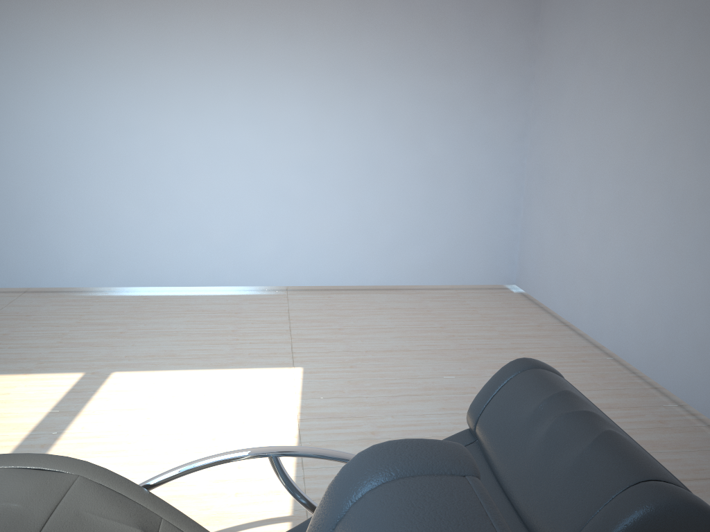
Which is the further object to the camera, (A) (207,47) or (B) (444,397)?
(A) (207,47)

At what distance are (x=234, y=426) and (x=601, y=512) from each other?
2.41 m

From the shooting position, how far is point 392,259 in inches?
237

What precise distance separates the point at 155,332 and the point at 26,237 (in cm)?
182

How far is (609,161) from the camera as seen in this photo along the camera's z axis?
14.8 feet

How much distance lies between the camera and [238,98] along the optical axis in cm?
548

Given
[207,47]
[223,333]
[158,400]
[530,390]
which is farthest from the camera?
[207,47]

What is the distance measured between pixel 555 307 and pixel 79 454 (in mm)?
3936

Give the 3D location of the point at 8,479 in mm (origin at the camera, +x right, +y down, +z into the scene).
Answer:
(-891, 548, 1581)

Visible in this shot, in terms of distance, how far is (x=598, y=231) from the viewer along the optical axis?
15.3 feet

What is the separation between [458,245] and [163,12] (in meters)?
3.41

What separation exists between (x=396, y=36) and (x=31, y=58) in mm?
3133

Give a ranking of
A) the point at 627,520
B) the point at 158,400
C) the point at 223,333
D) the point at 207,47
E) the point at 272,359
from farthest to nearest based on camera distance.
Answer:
the point at 207,47
the point at 223,333
the point at 272,359
the point at 158,400
the point at 627,520

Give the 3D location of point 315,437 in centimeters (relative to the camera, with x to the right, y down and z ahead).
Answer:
(-21, 90, 323)

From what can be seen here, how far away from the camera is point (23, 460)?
1657mm

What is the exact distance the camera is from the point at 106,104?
17.5 ft

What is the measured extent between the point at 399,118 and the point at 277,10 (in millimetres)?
1425

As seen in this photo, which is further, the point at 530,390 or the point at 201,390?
the point at 201,390

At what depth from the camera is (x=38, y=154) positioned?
17.6 ft

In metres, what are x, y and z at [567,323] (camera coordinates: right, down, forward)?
(1.78, 0.48, 5.15)

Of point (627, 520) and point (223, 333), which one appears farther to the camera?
point (223, 333)

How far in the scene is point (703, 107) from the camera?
352 centimetres

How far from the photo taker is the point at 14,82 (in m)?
5.21
